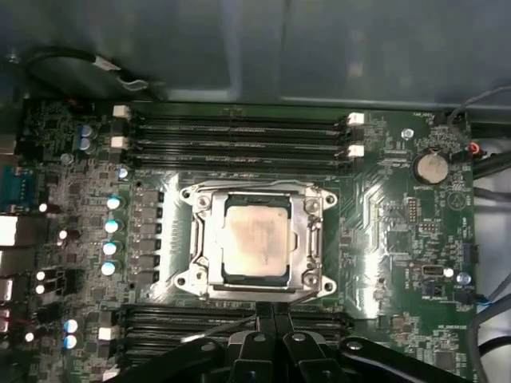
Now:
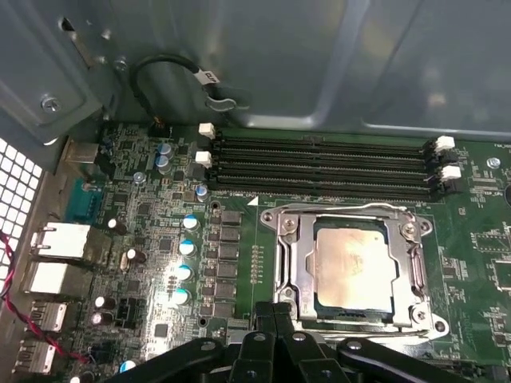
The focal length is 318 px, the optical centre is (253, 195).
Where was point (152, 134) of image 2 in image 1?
[75, 112]
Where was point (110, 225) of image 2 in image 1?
[41, 209]
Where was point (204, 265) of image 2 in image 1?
[131, 239]
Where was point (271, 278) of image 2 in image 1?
[187, 249]
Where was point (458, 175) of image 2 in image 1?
[362, 153]
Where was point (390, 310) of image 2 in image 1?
[285, 276]
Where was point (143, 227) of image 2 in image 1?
[75, 206]
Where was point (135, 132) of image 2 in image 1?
[58, 109]
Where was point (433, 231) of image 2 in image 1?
[337, 204]
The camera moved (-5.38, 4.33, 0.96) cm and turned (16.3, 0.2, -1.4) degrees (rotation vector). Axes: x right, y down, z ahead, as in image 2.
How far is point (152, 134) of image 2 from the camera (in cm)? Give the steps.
In image 1: (75, 112)
Lens distortion: small
With the camera's turn undone = (75, 112) rotated by (-16.3, -0.2, 1.4) degrees = (81, 200)
Disparity in x = 81 - 152 = -71 px
Pixels from centre = 81 - 253 = -172 px
Depth = (focal length * move right - pixels from centre * move ahead) / disparity = (318 * (-5.38) - (-172) * 0.96) / (-71) = (-1710.84 - (-165.12)) / (-71) = -1545.72 / (-71) = 21.8 cm
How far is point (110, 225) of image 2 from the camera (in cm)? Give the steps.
In image 1: (41, 209)
Lens distortion: small
With the camera's turn undone = (41, 209) rotated by (-16.3, -0.2, 1.4) degrees = (27, 298)
Disparity in x = 27 - 110 = -83 px
Pixels from centre = 27 - 253 = -226 px
Depth = (focal length * move right - pixels from centre * move ahead) / disparity = (318 * (-5.38) - (-226) * 0.96) / (-83) = (-1710.84 - (-216.96)) / (-83) = -1493.88 / (-83) = 18.0 cm
